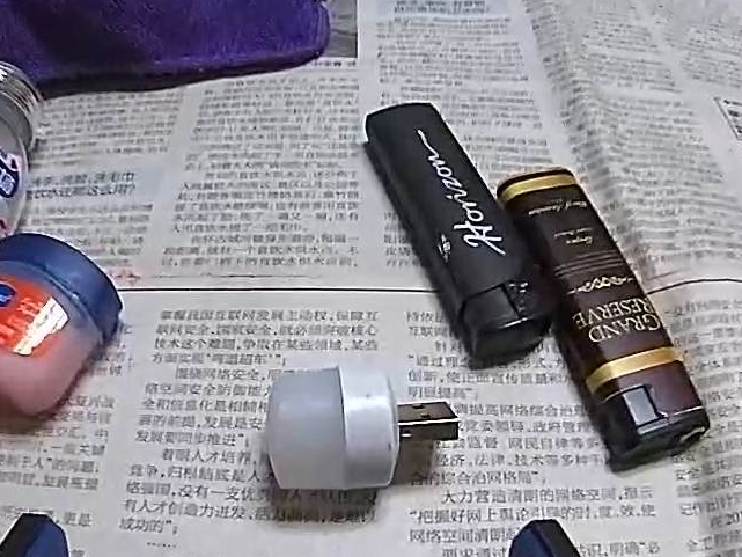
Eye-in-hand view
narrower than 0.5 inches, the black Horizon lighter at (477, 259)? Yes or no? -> No
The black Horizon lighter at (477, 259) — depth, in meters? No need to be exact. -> 0.16
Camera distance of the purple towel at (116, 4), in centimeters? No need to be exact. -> 20
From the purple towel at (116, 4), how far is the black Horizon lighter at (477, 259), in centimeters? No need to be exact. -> 14
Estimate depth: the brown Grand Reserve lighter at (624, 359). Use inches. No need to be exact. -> 6
